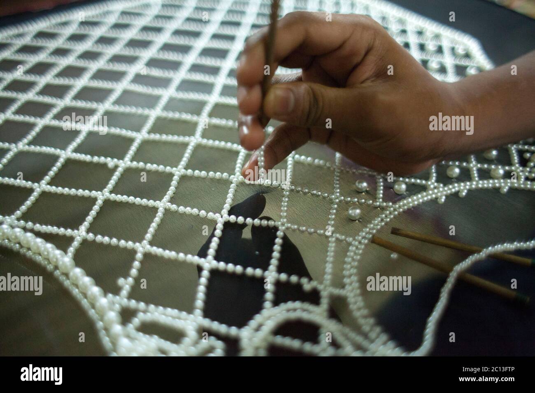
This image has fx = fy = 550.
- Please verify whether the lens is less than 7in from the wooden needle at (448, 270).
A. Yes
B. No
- B. No
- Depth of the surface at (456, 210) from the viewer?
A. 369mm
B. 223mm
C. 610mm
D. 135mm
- A. 369mm
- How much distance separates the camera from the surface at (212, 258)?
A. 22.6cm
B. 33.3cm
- B. 33.3cm
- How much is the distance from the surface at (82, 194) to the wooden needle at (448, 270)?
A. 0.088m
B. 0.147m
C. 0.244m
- C. 0.244m
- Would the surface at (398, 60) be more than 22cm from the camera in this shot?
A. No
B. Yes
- B. Yes
